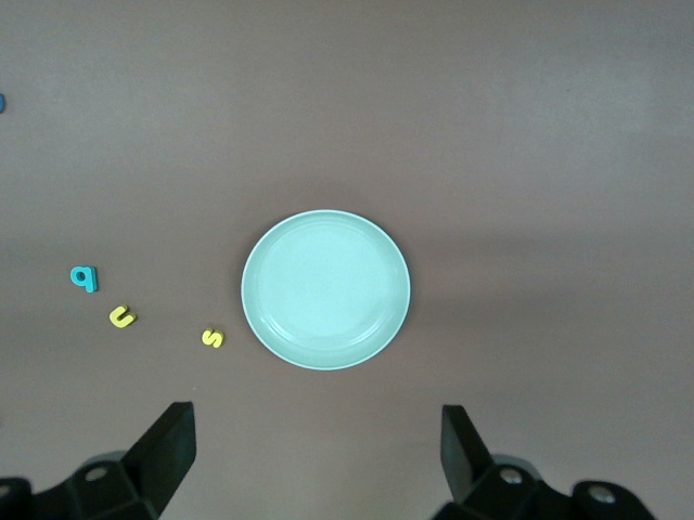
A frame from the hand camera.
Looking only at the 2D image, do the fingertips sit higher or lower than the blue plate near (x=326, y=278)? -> Lower.
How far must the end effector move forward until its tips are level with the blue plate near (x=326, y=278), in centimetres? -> 35.0 cm.
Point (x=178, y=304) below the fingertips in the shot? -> No.
